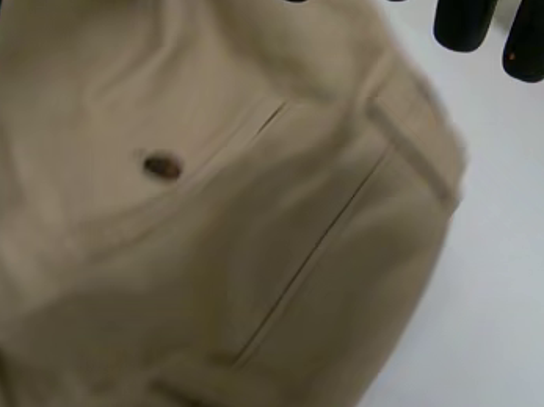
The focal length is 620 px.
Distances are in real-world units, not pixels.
Question: how far the point at column 27, row 223 from the point at column 87, row 401
Tell me briefly.
Answer: Best guess: 7.2 cm.

Question: What's the distance between the point at column 478, row 259 and the point at column 400, row 368? Tell me briefly.
Answer: roughly 10.9 cm

Question: From where this photo was taken, how far away is the point at column 478, row 259? Tell me briefly.
Answer: Around 34.1 cm.

Question: How far does the camera sit from the point at column 143, row 268? Tell me briefly.
Answer: Maybe 23.1 cm.

Question: What's the z-distance of the point at column 502, row 273 from the camera? Answer in a sentence.
Answer: I'd say 34.3 cm.

Question: How far is the point at column 27, row 223 from me, looking through this camera? Tell me briefly.
Answer: Somewhere near 22.4 cm.

Question: Does the gap between the lens and the point at column 439, row 373 exceed 60 cm? Yes or no?
Answer: No.

